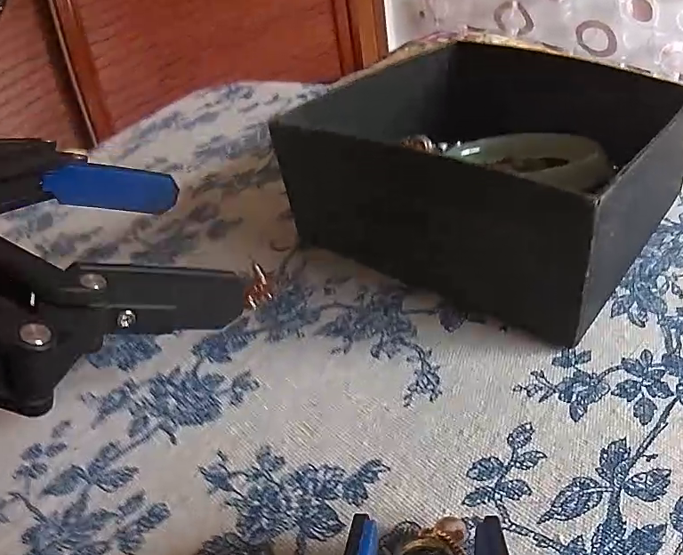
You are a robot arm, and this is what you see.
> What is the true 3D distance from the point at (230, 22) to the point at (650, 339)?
110.9 centimeters
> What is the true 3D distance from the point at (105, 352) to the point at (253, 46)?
106.6 centimeters
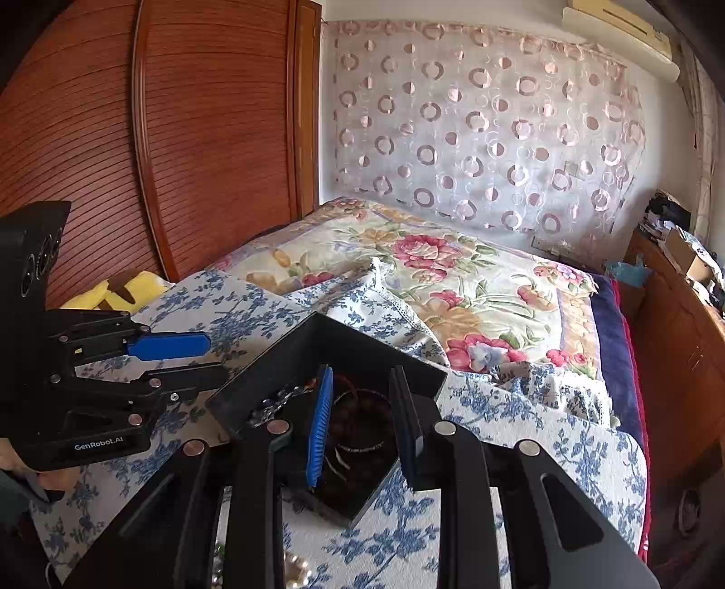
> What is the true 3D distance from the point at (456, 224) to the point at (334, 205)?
100.5 centimeters
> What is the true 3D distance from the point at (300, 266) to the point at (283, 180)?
53.6 centimeters
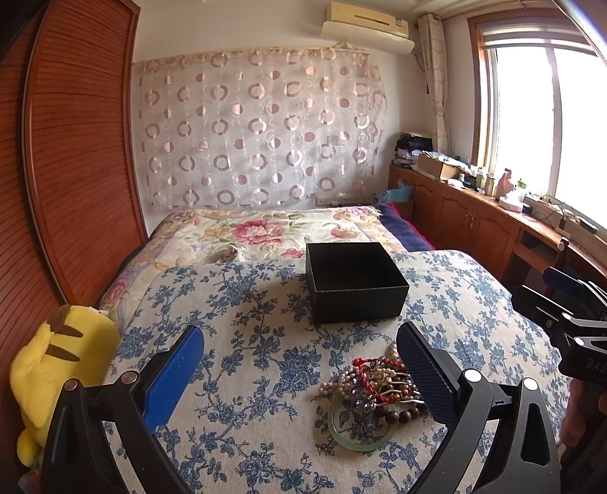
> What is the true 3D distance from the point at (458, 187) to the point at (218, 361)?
178.7 centimeters
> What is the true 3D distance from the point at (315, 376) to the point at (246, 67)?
221.6 centimeters
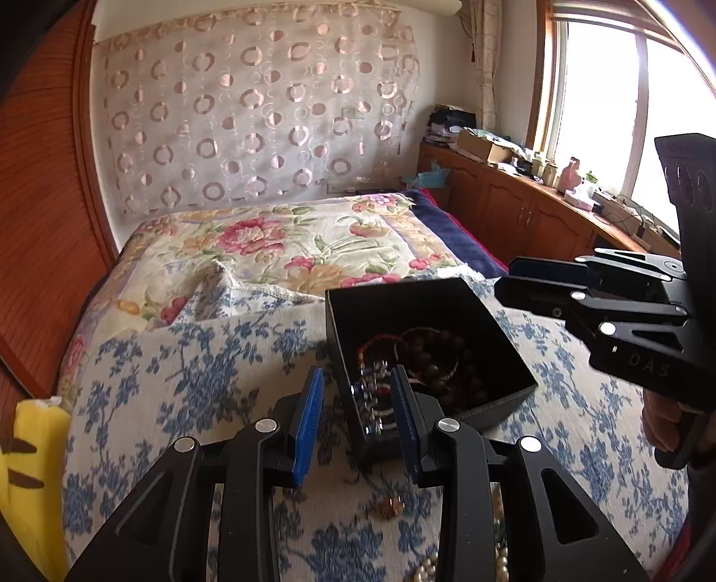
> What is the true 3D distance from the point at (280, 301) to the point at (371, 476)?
57.4 centimeters
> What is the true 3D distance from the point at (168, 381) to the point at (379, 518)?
20.6 centimeters
